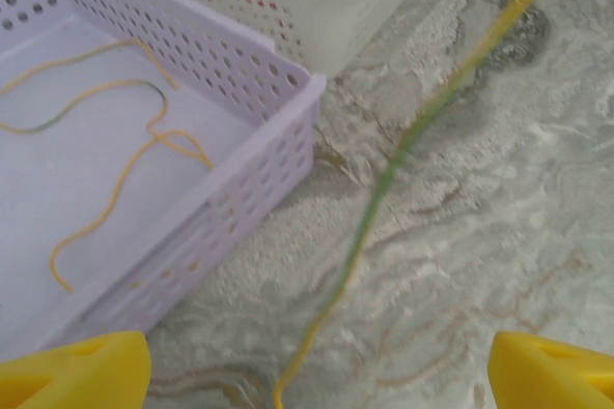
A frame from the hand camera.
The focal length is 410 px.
[request] How should the gripper move laterally to line up with the purple basket at (255, 176): to the right or to the left?
[reply] left
[request] In camera-relative terms, what left/right, up/down and forward/back movement carries the white basket at (307, 0) to the position of the purple basket at (255, 176)? Answer in centimetres. Use signs: + is right and up and forward.
[reply] -2.7, -9.6, -0.5
